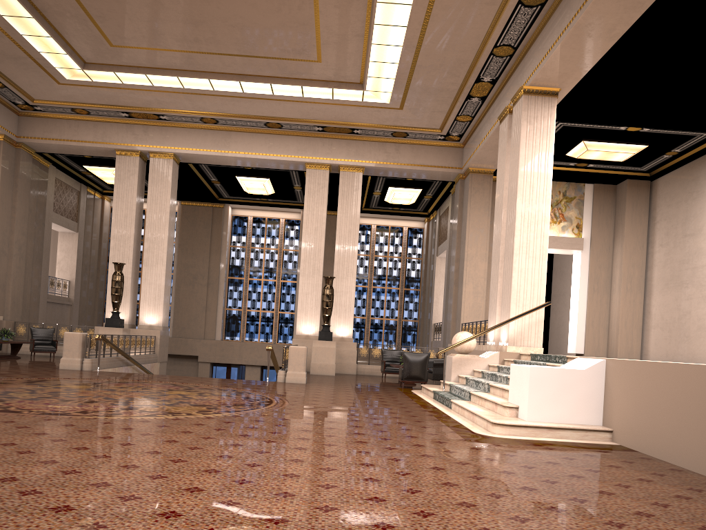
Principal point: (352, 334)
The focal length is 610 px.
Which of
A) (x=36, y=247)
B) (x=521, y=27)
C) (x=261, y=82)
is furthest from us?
(x=36, y=247)

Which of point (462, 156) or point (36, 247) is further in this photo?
point (36, 247)

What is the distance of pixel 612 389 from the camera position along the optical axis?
7.16 meters

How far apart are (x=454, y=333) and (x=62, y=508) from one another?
16185 millimetres

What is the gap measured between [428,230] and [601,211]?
8.02 meters

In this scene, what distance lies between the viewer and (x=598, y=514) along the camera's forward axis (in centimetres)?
378

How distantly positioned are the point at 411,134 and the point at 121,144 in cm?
869

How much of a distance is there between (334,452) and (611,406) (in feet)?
12.1

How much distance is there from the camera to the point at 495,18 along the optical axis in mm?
11575

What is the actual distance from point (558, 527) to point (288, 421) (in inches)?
164

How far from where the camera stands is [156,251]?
18459 mm

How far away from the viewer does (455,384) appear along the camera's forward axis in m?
11.3

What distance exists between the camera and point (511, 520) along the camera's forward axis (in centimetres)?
352

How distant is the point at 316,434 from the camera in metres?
6.27

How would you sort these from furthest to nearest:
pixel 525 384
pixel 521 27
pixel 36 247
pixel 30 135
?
pixel 36 247
pixel 30 135
pixel 521 27
pixel 525 384

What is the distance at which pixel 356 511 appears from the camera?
3505mm

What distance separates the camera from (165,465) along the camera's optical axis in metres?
4.39

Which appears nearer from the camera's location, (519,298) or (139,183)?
(519,298)

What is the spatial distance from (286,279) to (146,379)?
48.0 feet

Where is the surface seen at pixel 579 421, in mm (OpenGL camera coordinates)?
(2747, -1057, -7368)

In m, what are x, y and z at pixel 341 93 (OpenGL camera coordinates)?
(-0.29, 6.18, -15.58)

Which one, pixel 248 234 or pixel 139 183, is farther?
pixel 248 234

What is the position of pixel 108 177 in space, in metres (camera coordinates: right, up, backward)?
(-8.73, 5.63, -21.69)
